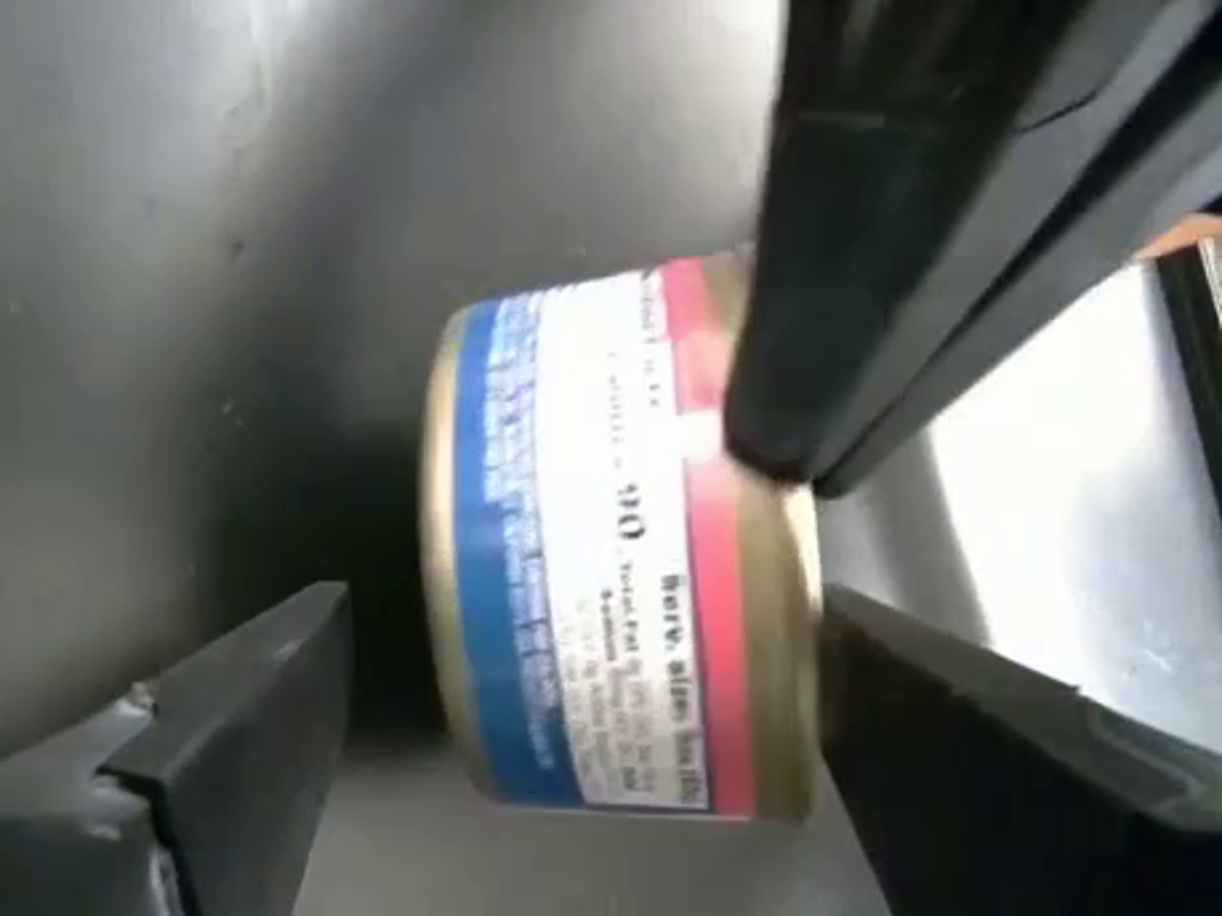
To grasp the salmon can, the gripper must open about 45mm.
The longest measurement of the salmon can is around 68mm.
